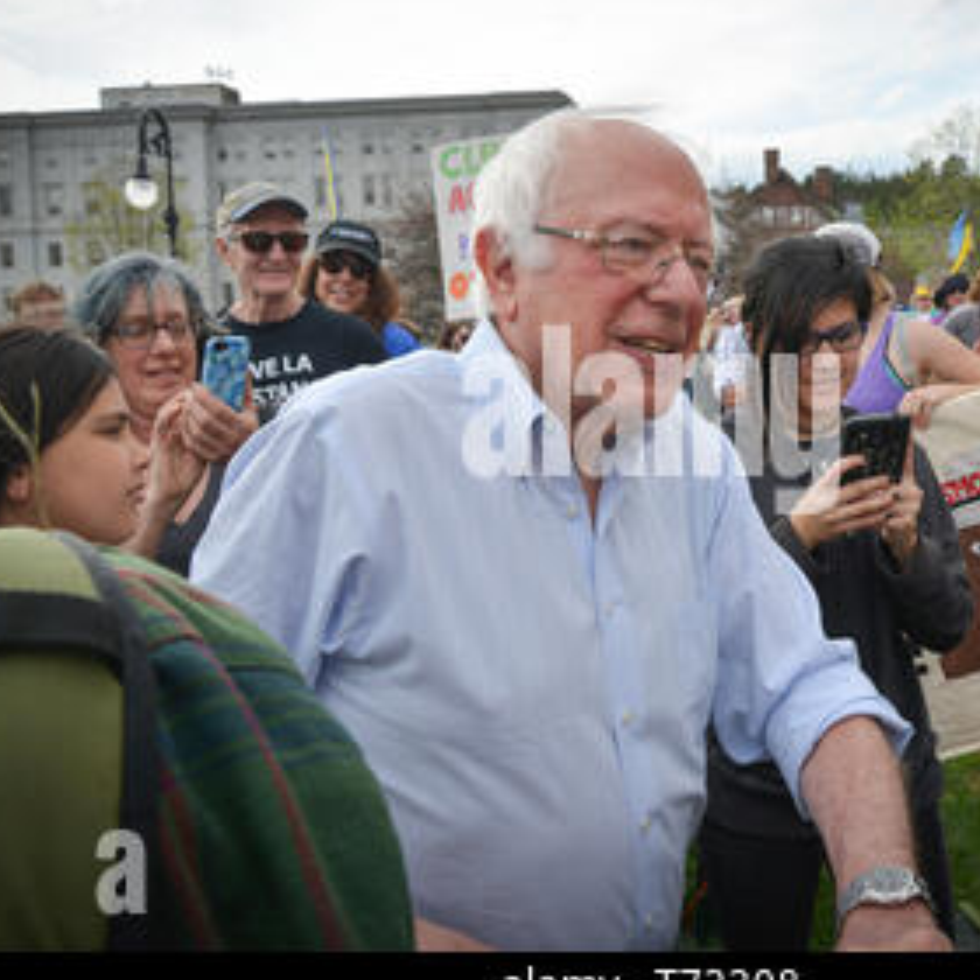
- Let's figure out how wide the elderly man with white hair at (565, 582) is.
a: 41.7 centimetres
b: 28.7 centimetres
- a
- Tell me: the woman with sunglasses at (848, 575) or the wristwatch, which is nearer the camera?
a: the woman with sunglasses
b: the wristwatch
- b
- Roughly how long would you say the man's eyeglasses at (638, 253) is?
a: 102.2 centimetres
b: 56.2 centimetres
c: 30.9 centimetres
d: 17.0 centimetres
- d
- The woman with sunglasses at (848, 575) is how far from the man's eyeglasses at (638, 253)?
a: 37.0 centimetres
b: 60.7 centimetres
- b
